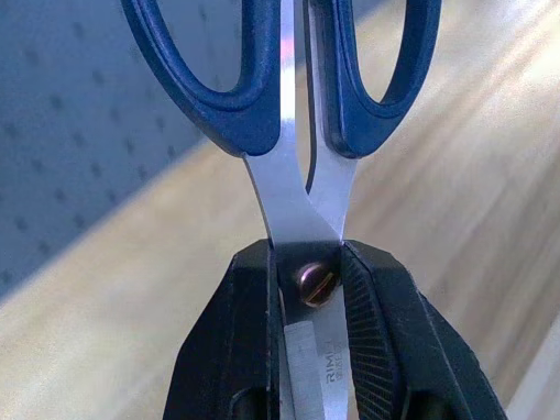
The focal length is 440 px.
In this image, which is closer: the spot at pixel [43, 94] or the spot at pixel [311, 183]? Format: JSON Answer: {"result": "spot at pixel [311, 183]"}
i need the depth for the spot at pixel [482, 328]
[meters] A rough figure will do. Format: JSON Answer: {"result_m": 0.21}
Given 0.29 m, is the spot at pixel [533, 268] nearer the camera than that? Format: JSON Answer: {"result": true}
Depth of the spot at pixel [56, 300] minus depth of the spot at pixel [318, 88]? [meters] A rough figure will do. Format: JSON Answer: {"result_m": 0.14}
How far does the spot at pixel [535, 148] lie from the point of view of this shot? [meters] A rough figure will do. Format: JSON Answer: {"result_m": 0.28}
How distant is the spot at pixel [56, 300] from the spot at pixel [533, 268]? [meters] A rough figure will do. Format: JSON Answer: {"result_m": 0.26}
